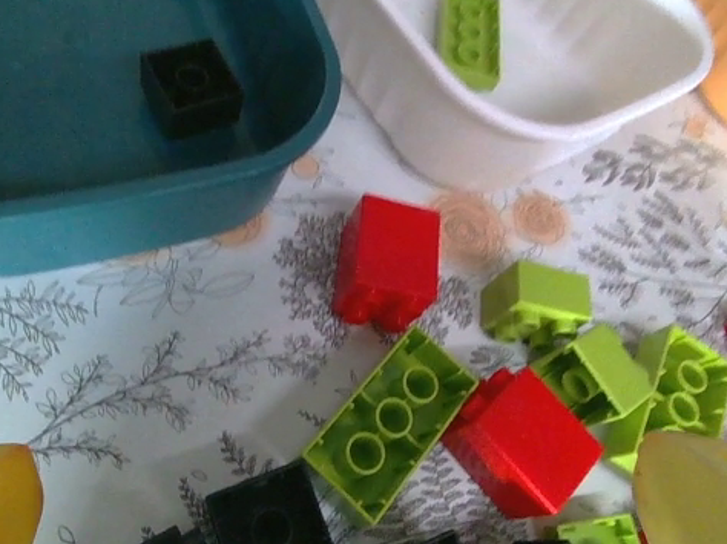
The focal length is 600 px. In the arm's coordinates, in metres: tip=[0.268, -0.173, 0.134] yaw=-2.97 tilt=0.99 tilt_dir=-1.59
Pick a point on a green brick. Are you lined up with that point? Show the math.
Green brick: pixel (467, 32)
Where the gripper would land if it went straight down: (246, 523)
Gap right in the picture ≈ 0.104 m
Gap up in the picture ≈ 0.237 m
Picture right, in the arm's axes = (cos(yaw), sin(yaw)) = (cos(-2.97), sin(-2.97)) = (-0.985, -0.171)
Picture up, in the arm's axes = (-sin(yaw), cos(yaw)) = (0.171, -0.985)
Move = gap right × picture right + gap up × picture up = 0.104 × (-0.985, -0.171) + 0.237 × (0.171, -0.985) = (-0.062, -0.251) m
Goal = tip + move = (0.268, -0.173) + (-0.062, -0.251) = (0.206, -0.424) m
Length of the move = √((-0.062)² + (-0.251)²) = 0.259 m
Lined up (within 0.02 m)? 0.259 ≥ 0.02, so no
